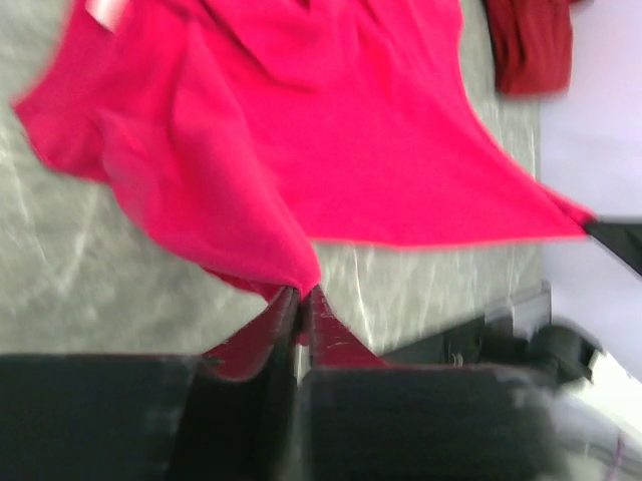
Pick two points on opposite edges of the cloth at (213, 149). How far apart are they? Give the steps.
Actual size: about 41.7 cm
Opposite edges: (34, 149), (499, 149)
Apparent size = 499 - 34 = 465 px
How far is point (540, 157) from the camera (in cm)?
75.5
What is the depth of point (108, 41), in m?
0.258
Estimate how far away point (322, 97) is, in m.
0.382
